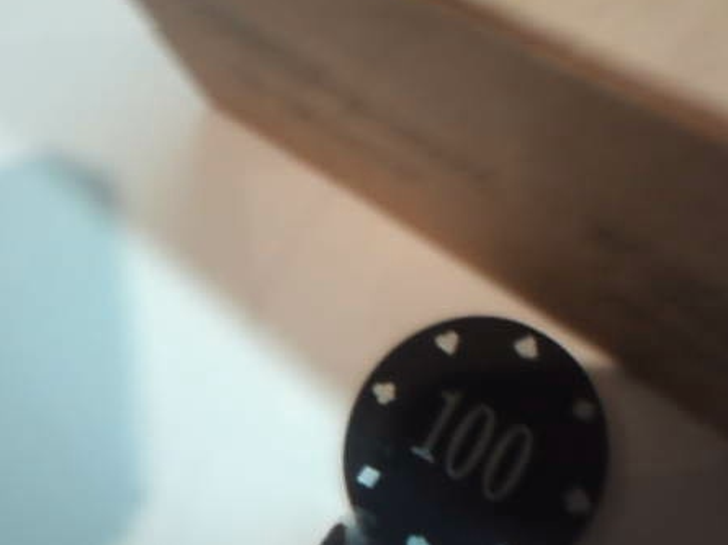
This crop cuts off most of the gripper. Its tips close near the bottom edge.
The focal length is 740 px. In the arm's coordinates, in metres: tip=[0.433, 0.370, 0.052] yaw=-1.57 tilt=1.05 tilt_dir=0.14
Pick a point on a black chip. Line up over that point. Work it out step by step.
Black chip: at (475, 454)
Spot straight below the gripper: (376, 535)
Error right in the image ≈ 0.014 m
Error up in the image ≈ 0.011 m
Image right, in the arm's axes = (cos(yaw), sin(yaw)) = (cos(-1.57), sin(-1.57)) = (0.001, -1.000)
Image up, in the arm's axes = (-sin(yaw), cos(yaw)) = (1.000, 0.001)
Move = error right × image right + error up × image up = 0.014 × (0.001, -1.000) + 0.011 × (1.000, 0.001) = (0.011, -0.014) m
Goal = tip + move = (0.433, 0.370) + (0.011, -0.014) = (0.444, 0.356) m
Length of the move = √(0.011² + (-0.014)²) = 0.018 m
Lined up before the move (within 0.02 m)? 0.018 < 0.02, so yes
